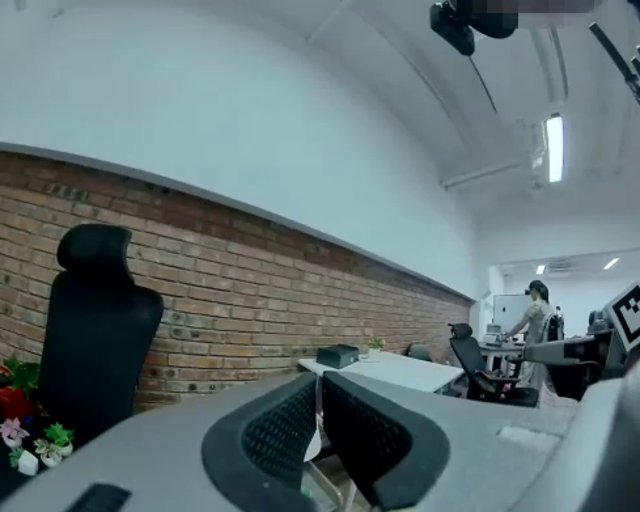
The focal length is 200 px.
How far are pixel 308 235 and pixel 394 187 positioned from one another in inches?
35.50

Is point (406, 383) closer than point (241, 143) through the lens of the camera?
Yes

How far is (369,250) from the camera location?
1.25 metres

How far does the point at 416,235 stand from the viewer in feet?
5.50

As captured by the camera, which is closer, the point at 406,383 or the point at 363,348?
the point at 406,383

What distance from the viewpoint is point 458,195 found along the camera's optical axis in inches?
112.93

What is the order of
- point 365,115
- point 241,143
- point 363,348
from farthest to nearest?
1. point 365,115
2. point 363,348
3. point 241,143

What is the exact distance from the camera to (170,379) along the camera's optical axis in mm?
624

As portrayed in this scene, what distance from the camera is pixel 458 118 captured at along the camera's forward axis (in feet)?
5.78

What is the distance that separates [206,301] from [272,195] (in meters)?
0.56

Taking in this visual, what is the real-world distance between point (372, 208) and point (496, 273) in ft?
14.24

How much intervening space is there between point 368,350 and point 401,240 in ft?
2.84

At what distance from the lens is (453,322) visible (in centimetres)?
243.6

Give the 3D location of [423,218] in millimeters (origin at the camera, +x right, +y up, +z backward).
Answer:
(1007, 383, -1807)

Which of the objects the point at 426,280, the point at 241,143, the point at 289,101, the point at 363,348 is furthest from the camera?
the point at 426,280

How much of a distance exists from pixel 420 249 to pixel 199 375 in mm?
1847

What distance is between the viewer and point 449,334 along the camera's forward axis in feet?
7.58

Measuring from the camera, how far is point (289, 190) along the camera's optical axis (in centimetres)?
94.7

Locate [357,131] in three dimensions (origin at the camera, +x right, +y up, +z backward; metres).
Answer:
(0.284, 0.947, -1.373)

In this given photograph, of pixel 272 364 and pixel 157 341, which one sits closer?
pixel 157 341

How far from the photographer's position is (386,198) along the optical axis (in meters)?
1.45

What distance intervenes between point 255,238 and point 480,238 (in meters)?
4.17

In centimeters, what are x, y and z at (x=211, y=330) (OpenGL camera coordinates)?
(-48.0, -32.2, -77.1)
